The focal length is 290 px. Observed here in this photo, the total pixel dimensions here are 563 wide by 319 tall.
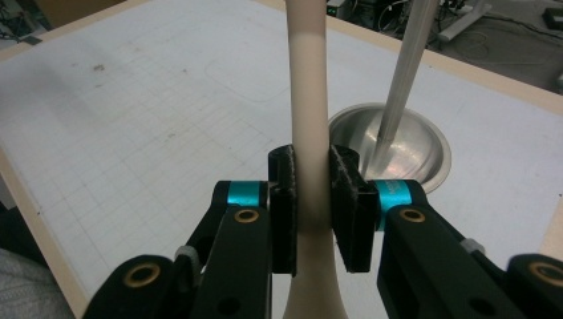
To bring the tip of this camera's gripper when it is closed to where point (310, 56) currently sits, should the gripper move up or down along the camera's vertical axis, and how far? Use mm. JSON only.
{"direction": "up", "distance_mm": 41}

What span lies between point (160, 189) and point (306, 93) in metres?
0.27

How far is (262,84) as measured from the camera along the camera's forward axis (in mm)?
429

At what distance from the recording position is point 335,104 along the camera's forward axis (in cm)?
39.2

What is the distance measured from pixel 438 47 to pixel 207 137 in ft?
5.45

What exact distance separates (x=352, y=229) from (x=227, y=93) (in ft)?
1.23

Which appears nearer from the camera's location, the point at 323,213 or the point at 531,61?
the point at 323,213

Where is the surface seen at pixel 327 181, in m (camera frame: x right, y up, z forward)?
(0.017, -0.008, 0.106)

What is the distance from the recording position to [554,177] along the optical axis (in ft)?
0.99

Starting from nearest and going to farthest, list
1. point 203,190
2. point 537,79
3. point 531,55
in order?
point 203,190
point 537,79
point 531,55

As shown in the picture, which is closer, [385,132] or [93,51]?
[385,132]

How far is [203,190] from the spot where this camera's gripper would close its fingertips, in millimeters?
226

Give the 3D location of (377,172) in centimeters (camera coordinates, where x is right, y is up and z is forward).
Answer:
(10.5, -1.4, 31.5)

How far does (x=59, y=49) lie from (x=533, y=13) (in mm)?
2389

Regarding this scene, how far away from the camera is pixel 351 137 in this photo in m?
0.35

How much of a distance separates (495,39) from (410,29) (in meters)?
1.85

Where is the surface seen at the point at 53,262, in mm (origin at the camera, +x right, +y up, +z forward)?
(-222, -101, 280)

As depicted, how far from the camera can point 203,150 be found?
35.4cm

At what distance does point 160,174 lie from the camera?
0.33m

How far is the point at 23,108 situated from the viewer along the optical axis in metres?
0.43

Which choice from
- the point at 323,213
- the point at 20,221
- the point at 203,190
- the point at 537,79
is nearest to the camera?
the point at 323,213

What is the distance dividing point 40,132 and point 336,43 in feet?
1.52

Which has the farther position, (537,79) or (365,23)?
(365,23)

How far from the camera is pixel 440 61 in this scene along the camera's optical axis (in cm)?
43.9

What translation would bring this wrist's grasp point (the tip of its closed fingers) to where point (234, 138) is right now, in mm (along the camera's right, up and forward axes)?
(-68, 32, 250)

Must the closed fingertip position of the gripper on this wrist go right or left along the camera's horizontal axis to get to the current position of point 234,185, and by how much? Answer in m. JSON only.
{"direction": "left", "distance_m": 0.023}

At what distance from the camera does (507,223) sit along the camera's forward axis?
0.894 feet
